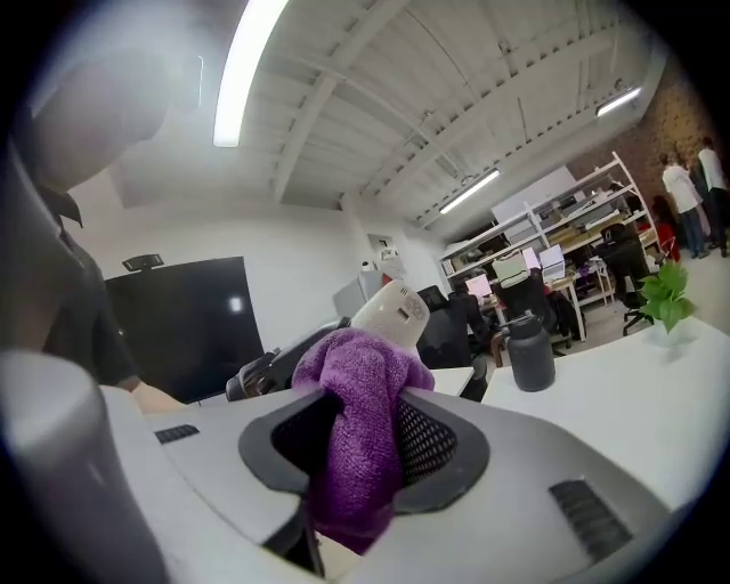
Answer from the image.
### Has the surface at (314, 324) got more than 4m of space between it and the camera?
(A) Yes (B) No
(B)

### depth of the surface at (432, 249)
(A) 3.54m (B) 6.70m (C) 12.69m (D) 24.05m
(A)

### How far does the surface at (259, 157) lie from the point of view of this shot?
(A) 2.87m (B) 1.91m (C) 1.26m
(C)

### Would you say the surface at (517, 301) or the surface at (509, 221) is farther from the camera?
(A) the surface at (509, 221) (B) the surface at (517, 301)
(A)

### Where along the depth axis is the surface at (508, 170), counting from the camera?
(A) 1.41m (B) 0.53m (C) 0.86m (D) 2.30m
(D)

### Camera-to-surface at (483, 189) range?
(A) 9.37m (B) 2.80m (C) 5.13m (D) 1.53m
(B)

